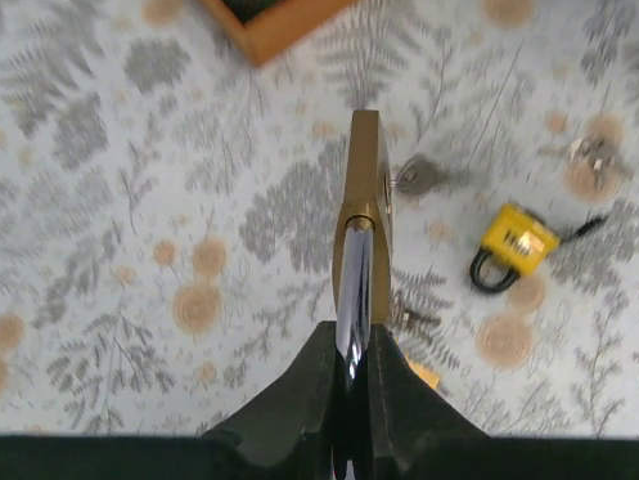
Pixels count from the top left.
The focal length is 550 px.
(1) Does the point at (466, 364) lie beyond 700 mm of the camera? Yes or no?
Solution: No
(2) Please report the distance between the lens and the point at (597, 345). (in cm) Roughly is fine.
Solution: Approximately 38 cm
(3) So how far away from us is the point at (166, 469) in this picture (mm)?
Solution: Approximately 33 mm
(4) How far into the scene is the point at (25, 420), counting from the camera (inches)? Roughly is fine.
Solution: Approximately 17 in
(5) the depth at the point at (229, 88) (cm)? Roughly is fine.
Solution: Approximately 50 cm
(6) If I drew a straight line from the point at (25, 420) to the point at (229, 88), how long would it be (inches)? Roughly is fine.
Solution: Approximately 13 in
